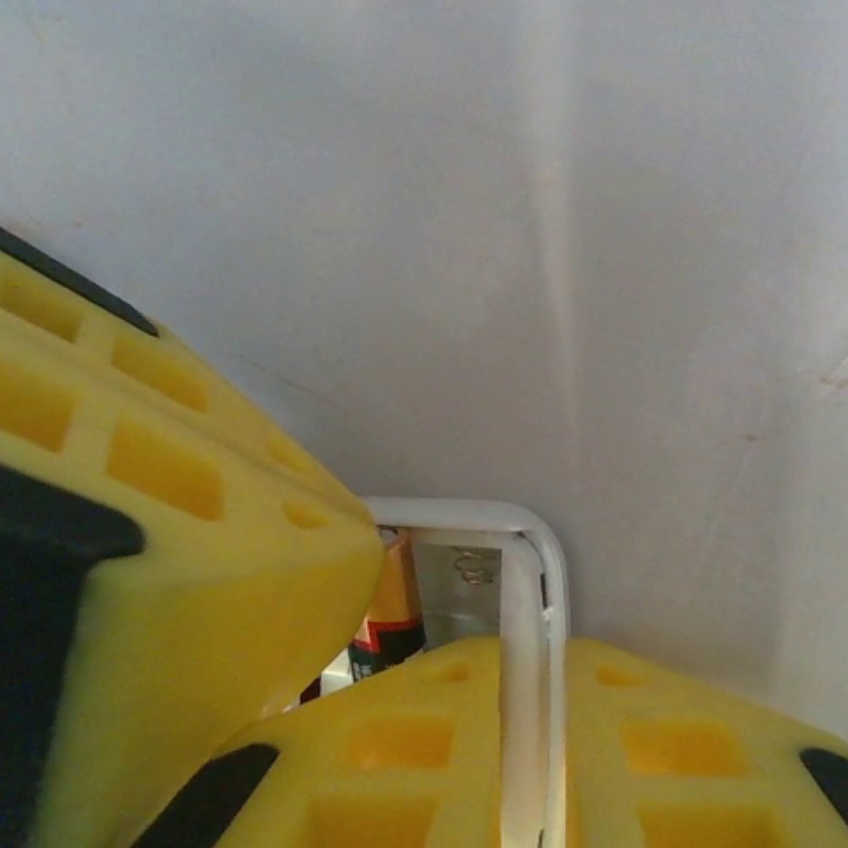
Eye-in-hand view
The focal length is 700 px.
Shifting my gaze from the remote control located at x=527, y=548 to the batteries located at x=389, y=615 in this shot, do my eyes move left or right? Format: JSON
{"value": "left"}
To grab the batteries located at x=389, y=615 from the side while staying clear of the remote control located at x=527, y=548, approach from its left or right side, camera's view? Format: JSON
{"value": "left"}
